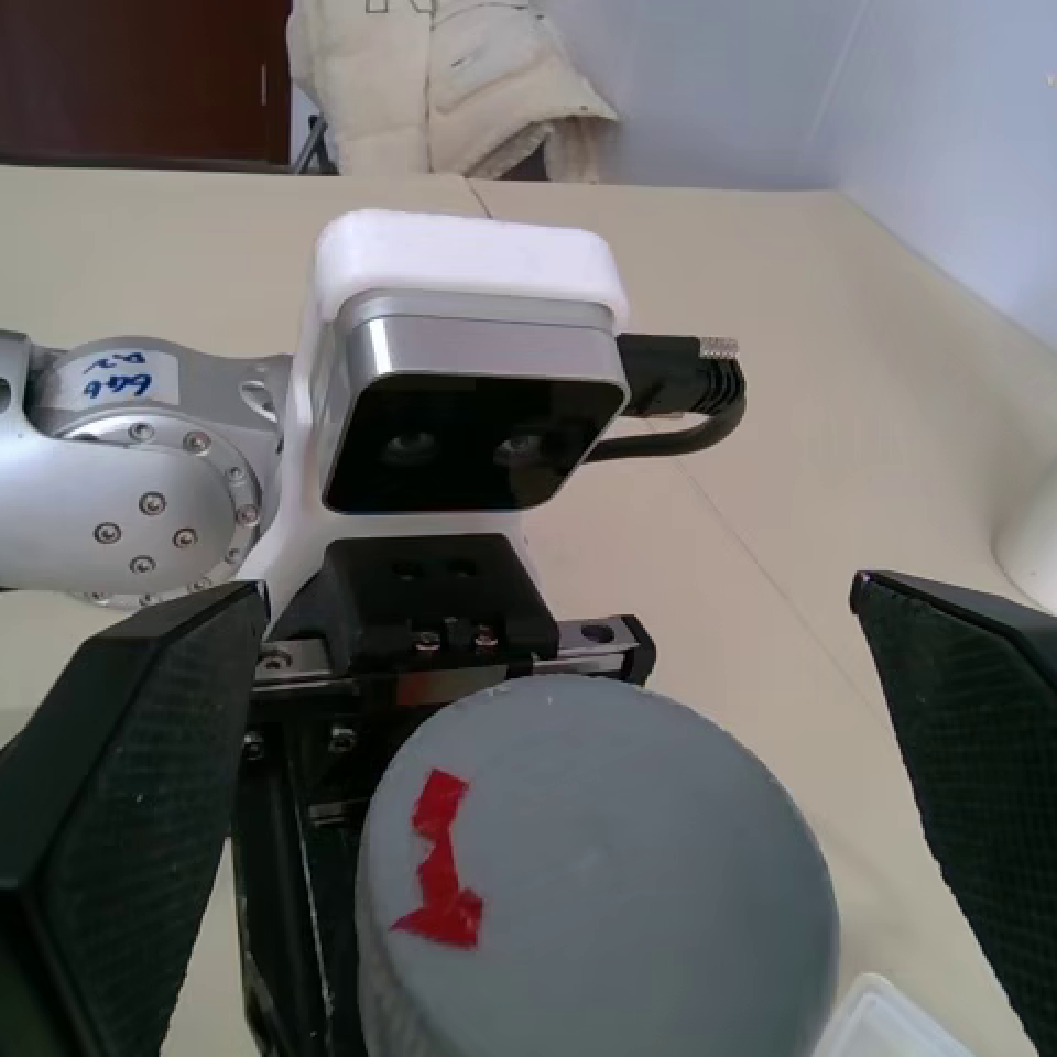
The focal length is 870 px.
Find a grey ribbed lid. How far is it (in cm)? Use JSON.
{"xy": [597, 884], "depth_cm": 7.6}
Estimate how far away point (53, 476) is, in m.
0.174
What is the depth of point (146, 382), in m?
0.183
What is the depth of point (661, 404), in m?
0.152
